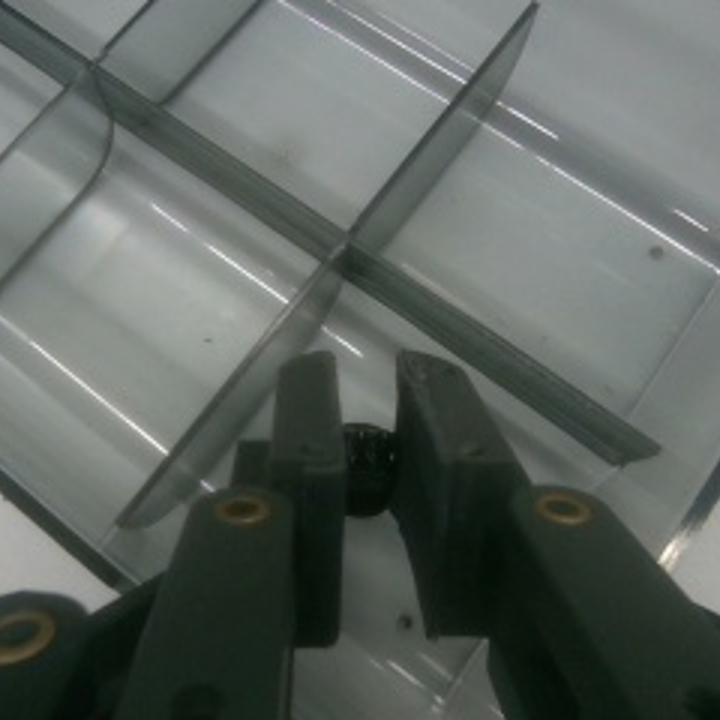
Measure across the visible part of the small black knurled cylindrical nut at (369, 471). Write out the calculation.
Real span ~ 1.3 cm
Edge pixels: (369, 427), (369, 514)
Apparent span = 514 - 427 = 87 px
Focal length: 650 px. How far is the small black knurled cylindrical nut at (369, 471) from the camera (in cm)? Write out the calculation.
Distance from the camera = focal length * real span / apparent span = 650 * 1.3 / 87 = 9.7 cm
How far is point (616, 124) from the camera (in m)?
0.141
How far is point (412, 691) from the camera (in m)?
0.117
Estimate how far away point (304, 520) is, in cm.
7.1
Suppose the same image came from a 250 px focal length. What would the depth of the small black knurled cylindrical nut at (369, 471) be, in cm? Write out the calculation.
Distance from the camera = focal length * real span / apparent span = 250 * 1.3 / 87 = 3.7 cm
